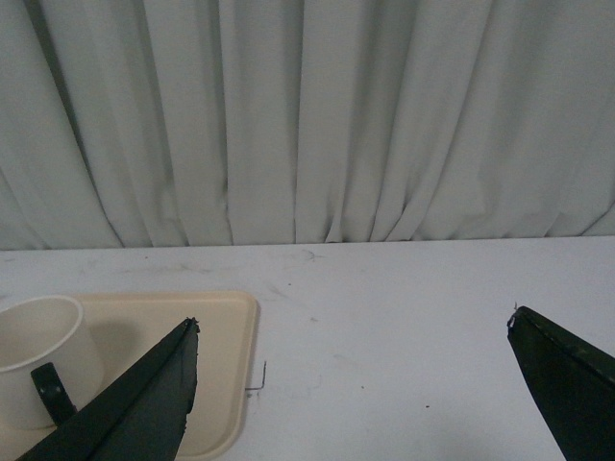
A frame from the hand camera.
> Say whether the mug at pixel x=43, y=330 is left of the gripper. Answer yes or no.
yes
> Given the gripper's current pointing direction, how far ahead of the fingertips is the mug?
21.2 cm
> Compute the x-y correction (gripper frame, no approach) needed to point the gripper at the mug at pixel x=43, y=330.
28.1 cm left; 21.2 cm down
